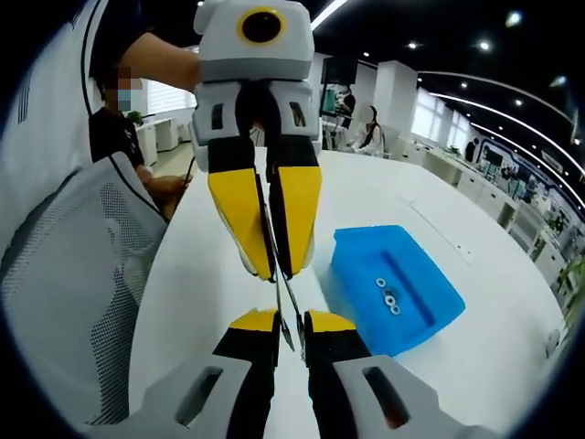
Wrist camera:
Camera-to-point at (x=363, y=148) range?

It's 2.032 metres away.

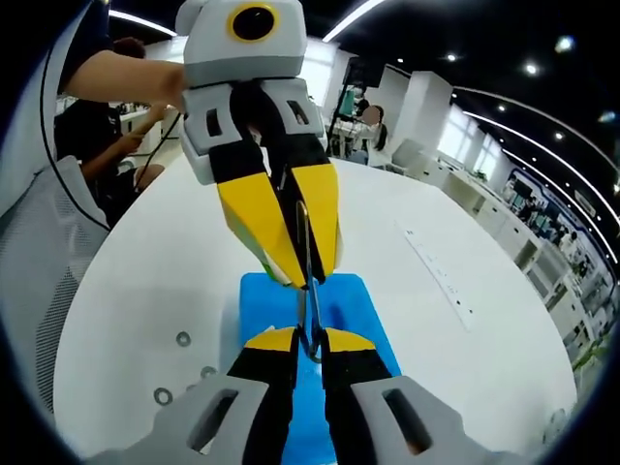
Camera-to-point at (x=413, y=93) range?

It's 3.054 metres away.

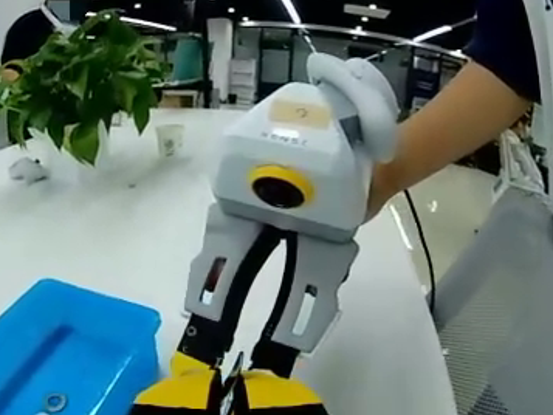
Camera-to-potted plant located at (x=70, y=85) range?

It's 0.400 metres away.

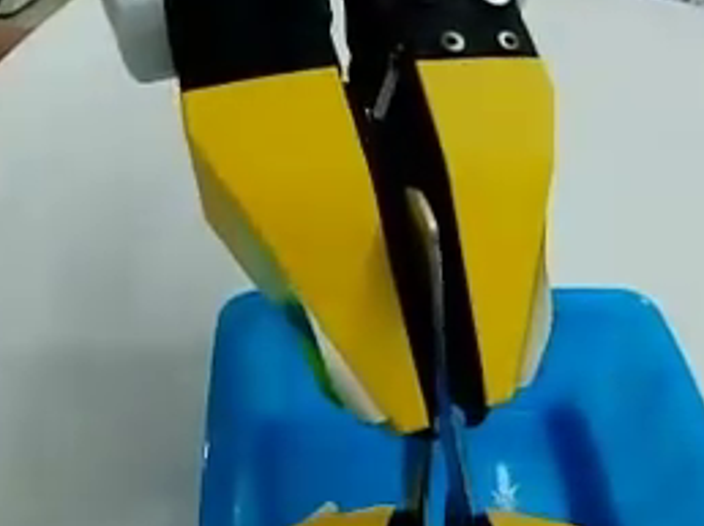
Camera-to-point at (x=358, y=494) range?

It's 0.160 metres away.

